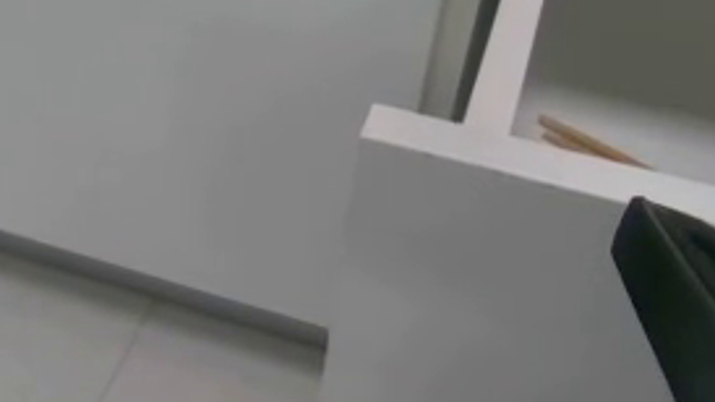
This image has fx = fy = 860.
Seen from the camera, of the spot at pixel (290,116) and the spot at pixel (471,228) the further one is the spot at pixel (290,116).
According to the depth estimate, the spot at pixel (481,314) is 32 cm from the camera.
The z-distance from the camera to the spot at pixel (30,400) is 77 cm.
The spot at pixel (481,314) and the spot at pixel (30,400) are 59 cm apart.
